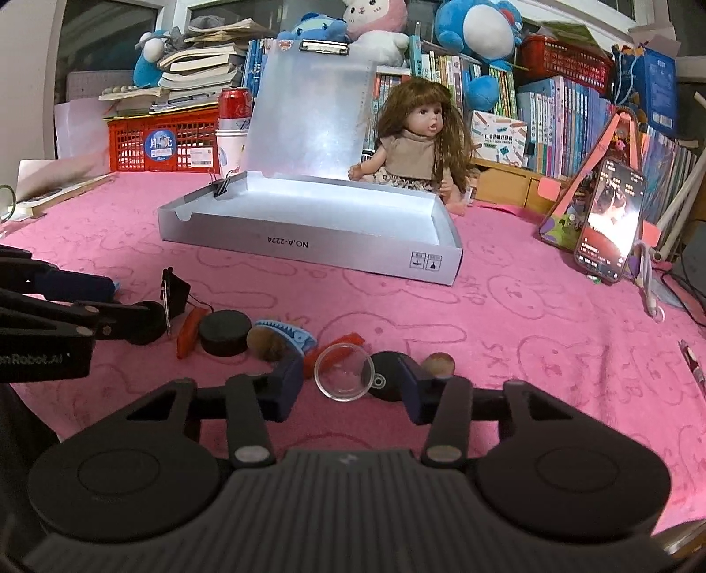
Comparing how far the spot at [317, 414] and the spot at [298, 88] are from the camera, the farther is the spot at [298, 88].
Of the spot at [167, 164] and the spot at [84, 189], the more distant from the viewpoint is the spot at [167, 164].
Seen from the camera, the spot at [414, 283] lies at a depth of 285 millimetres.
The vector from the spot at [84, 189] to the spot at [298, 88] has a length of 479 millimetres.
